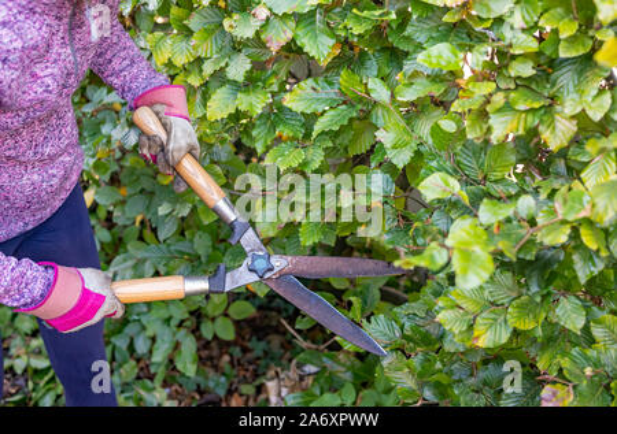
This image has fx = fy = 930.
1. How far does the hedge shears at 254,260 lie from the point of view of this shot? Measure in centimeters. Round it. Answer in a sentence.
The hedge shears at 254,260 lies at roughly 138 centimeters from the camera.
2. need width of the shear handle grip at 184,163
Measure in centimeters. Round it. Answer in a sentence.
The span of the shear handle grip at 184,163 from edge to edge is 3 centimeters.
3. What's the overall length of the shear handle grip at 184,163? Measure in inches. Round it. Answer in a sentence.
The actual length of the shear handle grip at 184,163 is close to 8 inches.
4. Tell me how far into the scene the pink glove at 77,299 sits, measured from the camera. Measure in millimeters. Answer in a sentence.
Relative to the camera, the pink glove at 77,299 sits at a depth of 1342 millimeters.
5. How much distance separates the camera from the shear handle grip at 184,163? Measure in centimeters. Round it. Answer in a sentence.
Seen from the camera, the shear handle grip at 184,163 lies at a depth of 144 centimeters.
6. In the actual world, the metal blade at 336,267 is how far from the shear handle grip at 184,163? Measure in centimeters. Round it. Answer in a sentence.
The metal blade at 336,267 and the shear handle grip at 184,163 are 29 centimeters apart.
